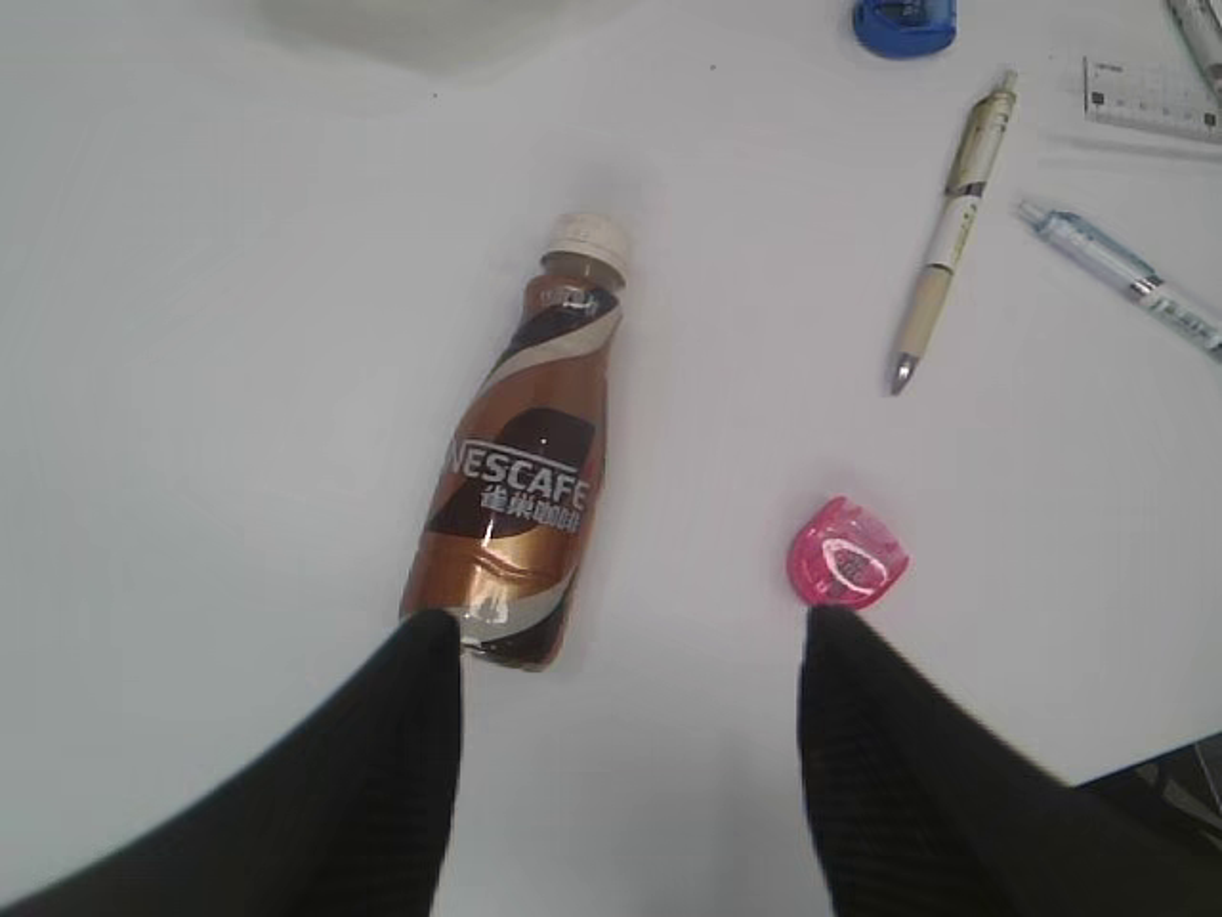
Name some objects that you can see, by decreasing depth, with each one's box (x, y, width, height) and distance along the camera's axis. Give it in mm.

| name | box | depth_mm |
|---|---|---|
| clear plastic ruler | [1085, 57, 137, 88] | 387 |
| beige pen | [892, 71, 126, 324] | 383 |
| clear blue pen | [1018, 201, 204, 162] | 379 |
| pink pencil sharpener | [787, 497, 122, 112] | 345 |
| brown coffee bottle | [401, 214, 227, 455] | 306 |

